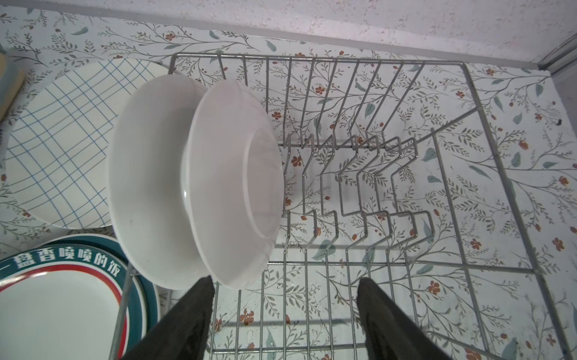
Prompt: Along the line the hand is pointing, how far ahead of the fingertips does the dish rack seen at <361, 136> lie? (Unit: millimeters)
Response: 257 mm.

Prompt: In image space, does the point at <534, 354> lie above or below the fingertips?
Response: Below.

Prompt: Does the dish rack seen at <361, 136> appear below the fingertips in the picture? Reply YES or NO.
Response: NO.

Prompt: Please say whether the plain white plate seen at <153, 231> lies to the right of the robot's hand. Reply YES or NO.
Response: NO.

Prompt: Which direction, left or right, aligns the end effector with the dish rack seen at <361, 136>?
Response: Right.

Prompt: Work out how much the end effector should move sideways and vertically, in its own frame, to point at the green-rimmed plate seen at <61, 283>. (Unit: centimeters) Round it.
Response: Left 26 cm, down 12 cm.

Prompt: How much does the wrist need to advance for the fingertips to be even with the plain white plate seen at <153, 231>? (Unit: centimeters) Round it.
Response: 4 cm.

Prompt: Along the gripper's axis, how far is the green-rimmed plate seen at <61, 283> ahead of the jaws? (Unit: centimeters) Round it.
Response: 10 cm.

